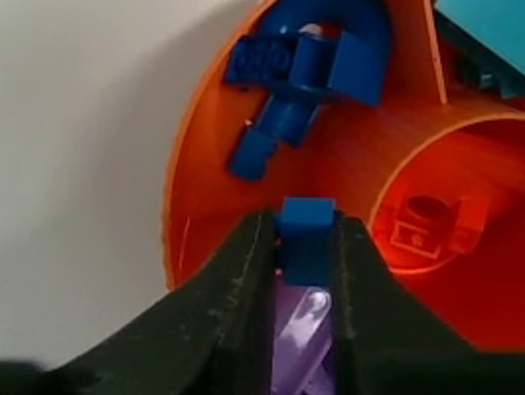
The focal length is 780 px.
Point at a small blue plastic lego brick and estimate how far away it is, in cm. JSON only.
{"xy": [306, 218], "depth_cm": 14.2}
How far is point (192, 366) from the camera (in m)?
0.076
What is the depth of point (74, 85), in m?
0.262
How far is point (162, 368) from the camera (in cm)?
7.6
